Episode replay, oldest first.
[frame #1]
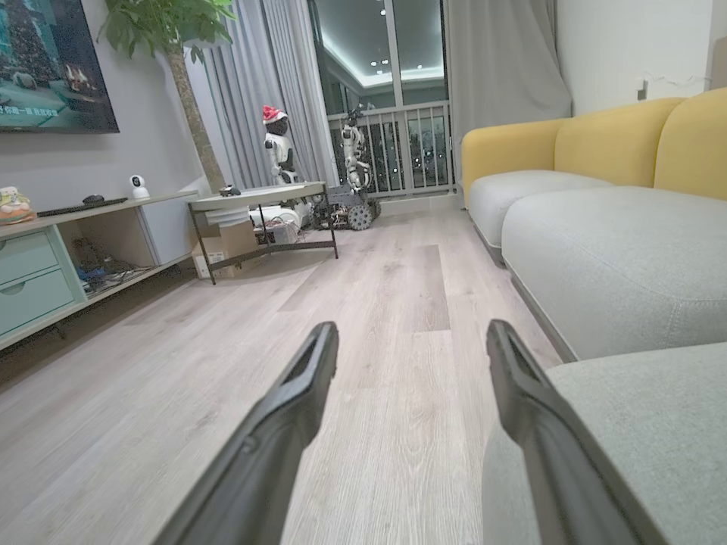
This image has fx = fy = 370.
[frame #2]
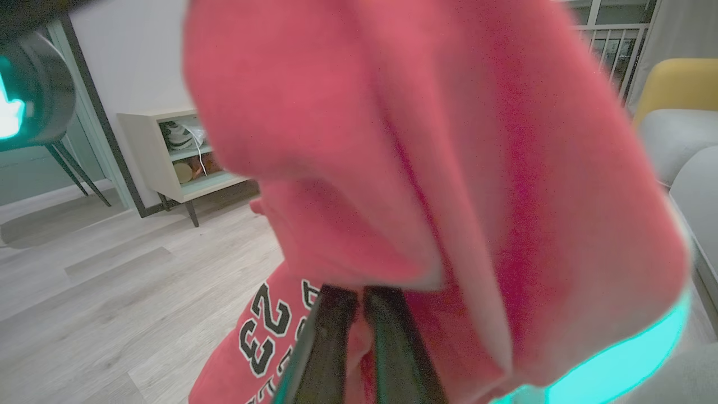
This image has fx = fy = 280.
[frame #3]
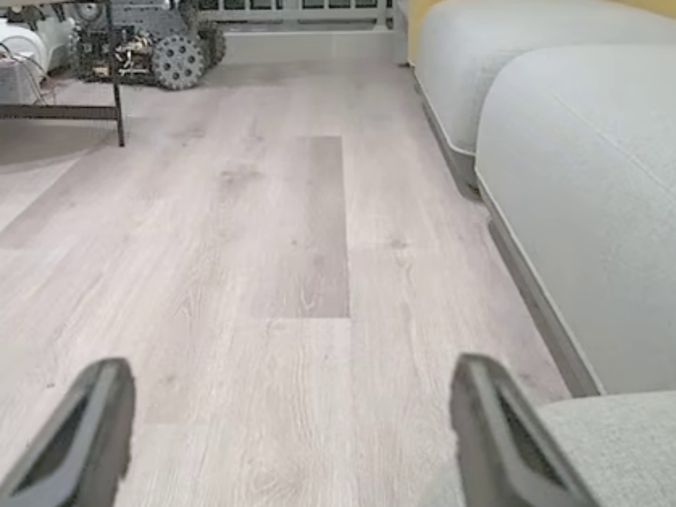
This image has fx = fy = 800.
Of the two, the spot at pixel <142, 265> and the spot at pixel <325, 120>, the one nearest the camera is the spot at pixel <142, 265>.
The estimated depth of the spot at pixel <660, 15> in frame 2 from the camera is 2.3 m.
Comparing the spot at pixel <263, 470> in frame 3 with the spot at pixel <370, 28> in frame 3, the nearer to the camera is the spot at pixel <263, 470> in frame 3.
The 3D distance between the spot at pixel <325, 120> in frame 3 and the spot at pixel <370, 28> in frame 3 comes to 1.5 m.
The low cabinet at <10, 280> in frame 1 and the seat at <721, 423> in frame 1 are 1.9 m apart.
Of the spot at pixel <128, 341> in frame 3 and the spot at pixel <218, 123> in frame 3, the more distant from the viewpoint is the spot at pixel <218, 123> in frame 3.
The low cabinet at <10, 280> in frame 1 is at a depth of 1.4 m.
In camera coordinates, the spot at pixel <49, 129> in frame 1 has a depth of 1.9 m.
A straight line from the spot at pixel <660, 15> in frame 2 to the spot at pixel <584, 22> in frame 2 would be 0.7 m long.
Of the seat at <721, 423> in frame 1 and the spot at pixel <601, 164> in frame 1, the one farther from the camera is the spot at pixel <601, 164> in frame 1.
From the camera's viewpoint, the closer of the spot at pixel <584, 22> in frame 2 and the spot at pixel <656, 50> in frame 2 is the spot at pixel <656, 50> in frame 2.
